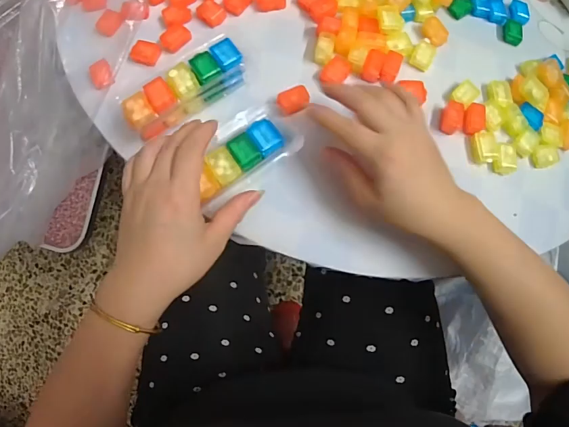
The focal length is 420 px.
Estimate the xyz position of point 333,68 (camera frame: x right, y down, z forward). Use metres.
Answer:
(0.048, -0.135, 0.371)

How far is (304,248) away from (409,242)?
93 mm

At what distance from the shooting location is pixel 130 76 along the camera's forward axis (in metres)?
0.377

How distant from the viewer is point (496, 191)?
362 mm

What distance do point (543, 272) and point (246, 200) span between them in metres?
0.245

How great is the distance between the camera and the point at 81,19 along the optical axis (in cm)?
39.3

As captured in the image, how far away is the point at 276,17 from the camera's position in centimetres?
39.1

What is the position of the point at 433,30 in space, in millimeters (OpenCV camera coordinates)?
(155, -184, 376)

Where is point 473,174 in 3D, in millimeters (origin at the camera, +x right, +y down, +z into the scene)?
(180, -34, 363)

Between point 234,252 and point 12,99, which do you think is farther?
point 234,252

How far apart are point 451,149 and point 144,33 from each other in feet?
1.075

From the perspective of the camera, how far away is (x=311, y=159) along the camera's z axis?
339 mm

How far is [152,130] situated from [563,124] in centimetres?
41.6

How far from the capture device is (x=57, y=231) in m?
0.455

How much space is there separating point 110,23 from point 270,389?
42.0 centimetres

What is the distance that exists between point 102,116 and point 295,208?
8.14 inches

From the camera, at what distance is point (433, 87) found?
0.378m

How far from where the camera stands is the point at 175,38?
0.379 metres

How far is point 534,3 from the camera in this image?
1.320 ft
